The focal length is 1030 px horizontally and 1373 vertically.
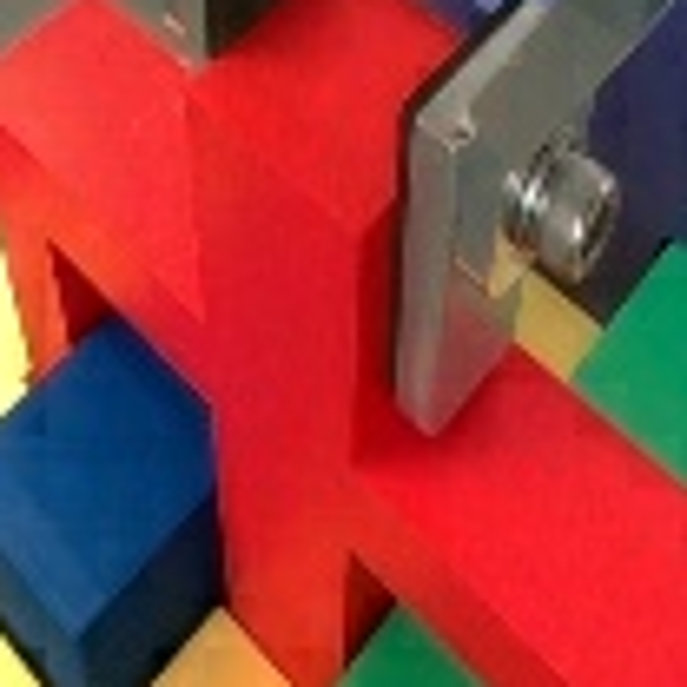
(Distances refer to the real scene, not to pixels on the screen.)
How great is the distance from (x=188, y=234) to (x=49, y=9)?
0.775 ft

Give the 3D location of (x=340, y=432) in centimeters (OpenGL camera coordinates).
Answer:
(-0.1, -1.0, -14.5)

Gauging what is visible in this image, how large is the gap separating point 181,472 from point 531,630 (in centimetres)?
7.4

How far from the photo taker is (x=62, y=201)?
7.08 inches

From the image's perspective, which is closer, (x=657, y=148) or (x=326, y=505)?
(x=326, y=505)

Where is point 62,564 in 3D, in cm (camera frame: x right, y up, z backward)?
(-4.8, -2.8, -17.3)

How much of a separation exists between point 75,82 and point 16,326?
62 mm

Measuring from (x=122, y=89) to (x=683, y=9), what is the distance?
0.348 ft

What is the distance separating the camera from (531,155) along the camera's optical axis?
118 mm

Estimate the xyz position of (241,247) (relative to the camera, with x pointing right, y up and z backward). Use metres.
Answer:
(-0.014, 0.010, -0.143)

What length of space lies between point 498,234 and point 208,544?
8.9 cm

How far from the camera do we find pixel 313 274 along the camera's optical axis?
133 mm

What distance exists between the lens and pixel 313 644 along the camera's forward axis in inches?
7.15

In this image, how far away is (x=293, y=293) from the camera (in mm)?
139

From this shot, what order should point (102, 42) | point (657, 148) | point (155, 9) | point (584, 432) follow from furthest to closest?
point (155, 9)
point (657, 148)
point (102, 42)
point (584, 432)

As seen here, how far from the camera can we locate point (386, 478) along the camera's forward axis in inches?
5.79

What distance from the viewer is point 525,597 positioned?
0.138m

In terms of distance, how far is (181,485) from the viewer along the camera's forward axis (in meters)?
0.183

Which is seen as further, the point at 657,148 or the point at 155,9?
the point at 155,9

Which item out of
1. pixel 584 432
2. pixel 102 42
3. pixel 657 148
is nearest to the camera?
pixel 584 432

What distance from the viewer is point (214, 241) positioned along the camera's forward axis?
5.80 inches

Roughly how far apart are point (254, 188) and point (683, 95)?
11.2 centimetres
